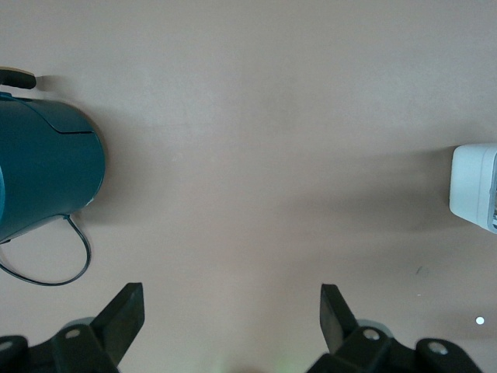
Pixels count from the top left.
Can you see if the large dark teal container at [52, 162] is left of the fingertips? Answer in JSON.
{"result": true}
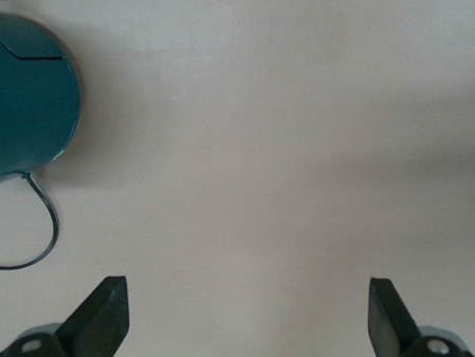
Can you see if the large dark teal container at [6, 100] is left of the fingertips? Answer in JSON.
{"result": true}
